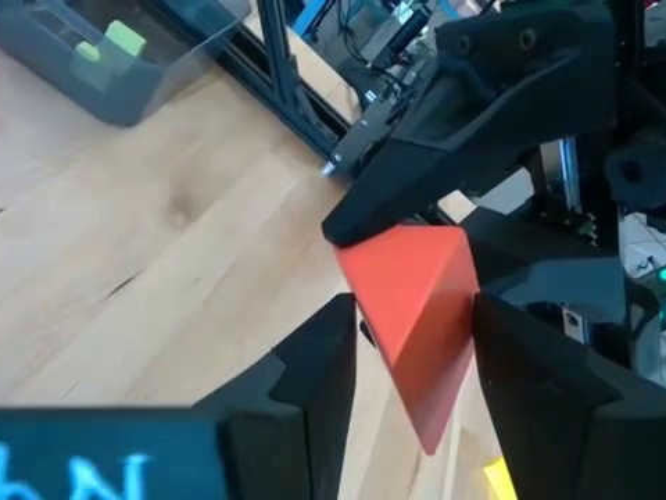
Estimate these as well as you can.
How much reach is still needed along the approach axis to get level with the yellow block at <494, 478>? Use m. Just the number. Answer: 0.243
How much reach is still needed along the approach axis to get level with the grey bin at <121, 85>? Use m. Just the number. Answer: 0.273
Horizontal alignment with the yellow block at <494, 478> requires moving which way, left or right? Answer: right
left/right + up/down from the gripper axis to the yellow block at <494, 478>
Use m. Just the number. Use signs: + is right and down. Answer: (0.116, 0.313)
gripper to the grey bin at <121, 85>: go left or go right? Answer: left
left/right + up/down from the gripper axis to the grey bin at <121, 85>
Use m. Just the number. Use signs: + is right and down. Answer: (-0.200, -0.053)
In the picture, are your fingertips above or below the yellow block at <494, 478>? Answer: above
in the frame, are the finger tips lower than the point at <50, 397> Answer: no
